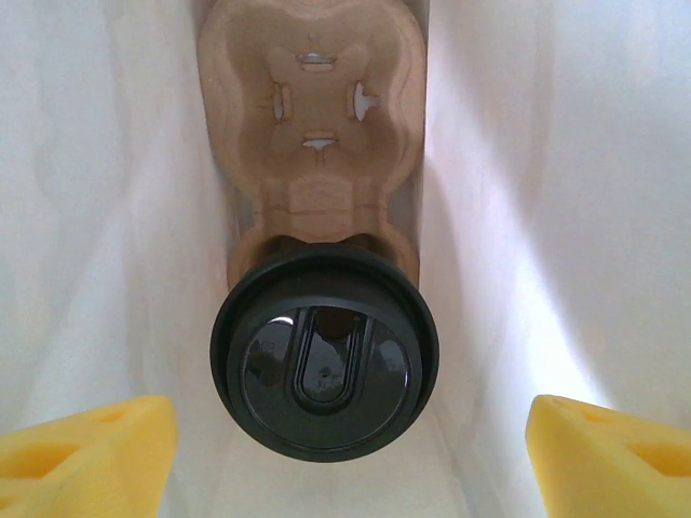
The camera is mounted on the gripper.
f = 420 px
[request] Would a student be correct in claiming the camera is closer to the takeout coffee located at (323, 362) than to the brown pulp carrier located at (313, 130)?
[reply] yes
[request] If a sonar at the camera pinged, whose echo would come back first, the takeout coffee located at (323, 362) or the brown pulp carrier located at (313, 130)?
[reply] the takeout coffee
